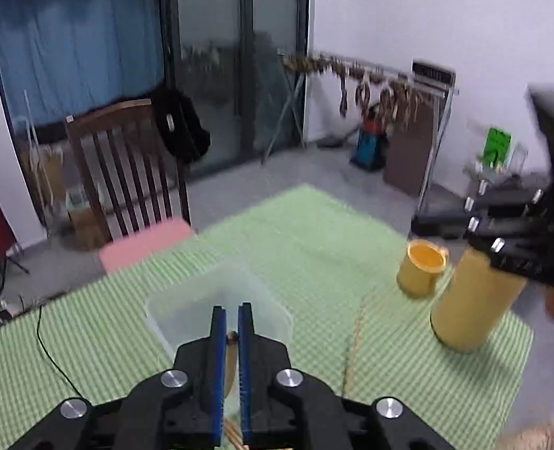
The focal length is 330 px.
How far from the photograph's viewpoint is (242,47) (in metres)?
2.146

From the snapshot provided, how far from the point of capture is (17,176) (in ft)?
4.507

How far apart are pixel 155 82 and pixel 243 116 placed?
1113 millimetres

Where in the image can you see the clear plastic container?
(187, 311)

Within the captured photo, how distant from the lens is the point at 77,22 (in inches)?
80.49

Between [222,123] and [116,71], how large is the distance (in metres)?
1.268

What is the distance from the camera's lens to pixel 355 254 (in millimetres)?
753

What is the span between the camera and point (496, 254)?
18.7 centimetres

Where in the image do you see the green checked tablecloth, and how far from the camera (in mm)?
(85, 354), 476 mm

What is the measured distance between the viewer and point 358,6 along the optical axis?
2.253 metres

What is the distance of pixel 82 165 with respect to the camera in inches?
36.74

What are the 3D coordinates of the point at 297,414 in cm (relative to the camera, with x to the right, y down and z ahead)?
(0.6, 4.7, 7.1)

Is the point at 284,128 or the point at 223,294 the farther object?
the point at 284,128

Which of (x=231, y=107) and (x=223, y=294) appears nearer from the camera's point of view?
(x=223, y=294)

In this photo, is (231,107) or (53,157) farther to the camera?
(231,107)

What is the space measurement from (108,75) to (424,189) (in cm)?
284.9

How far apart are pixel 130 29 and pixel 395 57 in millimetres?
2348

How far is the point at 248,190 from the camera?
2.375 metres

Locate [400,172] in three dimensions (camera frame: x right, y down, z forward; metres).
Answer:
(0.992, -0.413, 2.449)

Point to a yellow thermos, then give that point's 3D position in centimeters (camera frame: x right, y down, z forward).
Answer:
(473, 309), at (35.8, 14.4, 49.1)
